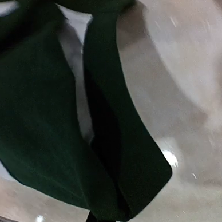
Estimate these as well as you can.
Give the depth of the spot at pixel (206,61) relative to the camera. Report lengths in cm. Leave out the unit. 18.5
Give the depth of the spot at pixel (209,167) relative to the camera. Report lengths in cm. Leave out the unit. 21.5
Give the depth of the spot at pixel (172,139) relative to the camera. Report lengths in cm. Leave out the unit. 22.3
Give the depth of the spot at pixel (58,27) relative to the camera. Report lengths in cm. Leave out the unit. 22.3
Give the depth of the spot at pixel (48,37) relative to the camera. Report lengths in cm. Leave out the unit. 22.1
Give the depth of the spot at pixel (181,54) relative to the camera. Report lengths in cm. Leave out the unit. 19.3
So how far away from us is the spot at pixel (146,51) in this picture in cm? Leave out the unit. 20.5
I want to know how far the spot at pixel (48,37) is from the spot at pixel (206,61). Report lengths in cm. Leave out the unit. 18.5
